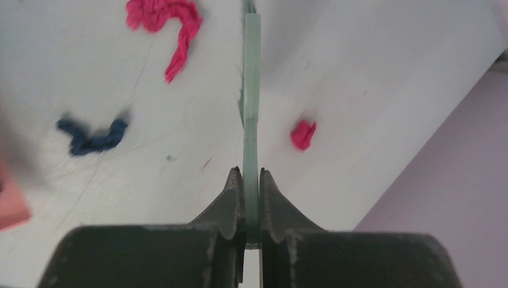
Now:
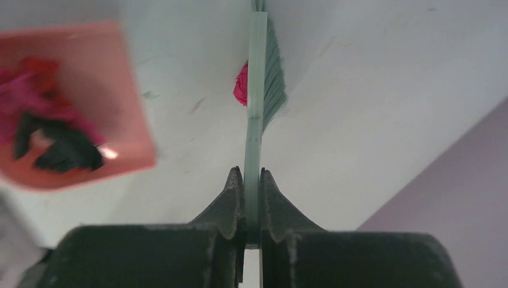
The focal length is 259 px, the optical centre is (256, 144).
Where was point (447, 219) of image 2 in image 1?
hidden
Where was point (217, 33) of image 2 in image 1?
[223, 113]
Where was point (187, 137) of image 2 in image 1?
[196, 190]
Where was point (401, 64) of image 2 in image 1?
[350, 128]
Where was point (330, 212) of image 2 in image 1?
hidden
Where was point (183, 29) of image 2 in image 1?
[199, 112]
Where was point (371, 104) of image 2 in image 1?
[332, 157]
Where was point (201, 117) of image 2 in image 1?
[208, 173]
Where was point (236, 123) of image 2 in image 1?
hidden
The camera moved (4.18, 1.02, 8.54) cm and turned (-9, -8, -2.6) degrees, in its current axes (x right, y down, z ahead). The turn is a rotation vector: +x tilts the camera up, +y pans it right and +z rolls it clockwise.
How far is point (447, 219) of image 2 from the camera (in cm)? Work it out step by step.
Match in image 1: hidden, so can't triangulate
Depth by eye ~ 34.9 cm
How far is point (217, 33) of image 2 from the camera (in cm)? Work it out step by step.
Match in image 1: (223, 113)
Lens distortion: small
Corrected for the turn = (223, 113) rotated by (9, 8, 2.6) degrees = (261, 70)
Shift in x = 261 - 217 = 44 px
Pixels from centre = 261 - 256 = 5 px
Depth = (focal length * move right - pixels from centre * move ahead) / shift = (259 * 4.18 - 5 * 8.54) / 44 = (1082.62 - 42.7) / 44 = 1039.92 / 44 = 23.6 cm
